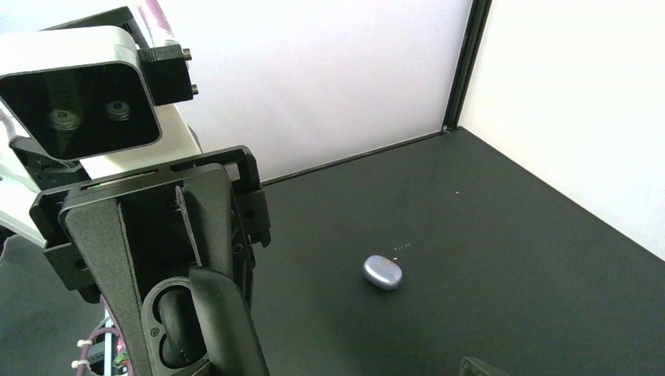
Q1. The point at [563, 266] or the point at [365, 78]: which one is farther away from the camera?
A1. point at [365, 78]

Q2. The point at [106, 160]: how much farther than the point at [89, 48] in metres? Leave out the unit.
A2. 0.048

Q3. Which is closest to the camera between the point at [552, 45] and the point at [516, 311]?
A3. point at [516, 311]

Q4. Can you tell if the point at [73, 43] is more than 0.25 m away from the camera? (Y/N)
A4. N

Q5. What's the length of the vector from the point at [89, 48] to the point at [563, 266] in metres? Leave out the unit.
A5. 0.667

